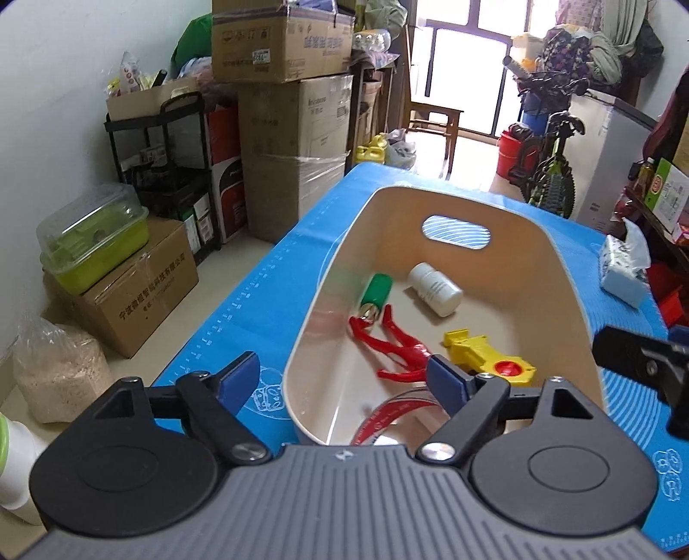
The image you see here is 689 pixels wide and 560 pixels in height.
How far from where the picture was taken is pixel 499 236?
33.7 cm

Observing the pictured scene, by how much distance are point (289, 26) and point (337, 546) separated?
0.930 metres

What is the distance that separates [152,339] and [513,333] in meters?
0.918

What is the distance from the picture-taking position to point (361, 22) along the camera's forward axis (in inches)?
54.25

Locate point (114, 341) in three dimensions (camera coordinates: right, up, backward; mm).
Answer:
(-650, -169, -716)

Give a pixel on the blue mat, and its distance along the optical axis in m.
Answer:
[258,284], 0.378 m

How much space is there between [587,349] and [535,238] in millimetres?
163

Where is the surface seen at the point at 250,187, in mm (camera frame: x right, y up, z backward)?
(-348, 339, -1091)

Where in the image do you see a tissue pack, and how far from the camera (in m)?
(622, 271), 0.378 m

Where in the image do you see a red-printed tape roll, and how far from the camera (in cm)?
(387, 420), 23.1 cm

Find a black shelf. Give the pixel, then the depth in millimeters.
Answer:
[163,172], 889 millimeters

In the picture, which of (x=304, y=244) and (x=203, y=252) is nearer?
(x=304, y=244)

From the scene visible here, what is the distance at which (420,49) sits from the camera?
235.5 cm

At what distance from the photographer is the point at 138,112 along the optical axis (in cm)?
68.2

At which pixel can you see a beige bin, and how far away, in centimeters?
[331,267], 22.6 centimeters

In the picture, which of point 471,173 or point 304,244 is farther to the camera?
point 471,173

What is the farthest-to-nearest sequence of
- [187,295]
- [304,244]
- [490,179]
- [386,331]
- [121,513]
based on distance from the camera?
[490,179] > [187,295] > [304,244] > [386,331] > [121,513]

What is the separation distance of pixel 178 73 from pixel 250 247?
80.8cm

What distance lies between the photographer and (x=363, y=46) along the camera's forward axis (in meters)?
1.032

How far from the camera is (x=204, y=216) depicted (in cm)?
104.3

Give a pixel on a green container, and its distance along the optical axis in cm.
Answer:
(92,241), 64.4 cm

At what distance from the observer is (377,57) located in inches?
44.01

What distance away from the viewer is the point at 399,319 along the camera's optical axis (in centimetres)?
34.4
